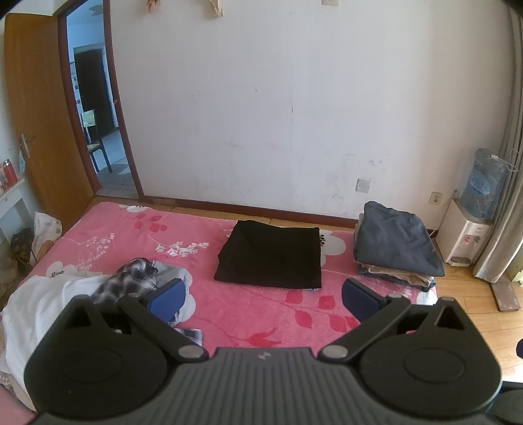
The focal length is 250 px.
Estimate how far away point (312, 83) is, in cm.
118.3
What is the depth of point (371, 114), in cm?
120.9
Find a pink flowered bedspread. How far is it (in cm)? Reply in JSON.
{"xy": [113, 233], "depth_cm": 80.1}
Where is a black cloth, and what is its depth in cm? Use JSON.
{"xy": [260, 254], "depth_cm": 67.8}
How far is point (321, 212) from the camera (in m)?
1.681
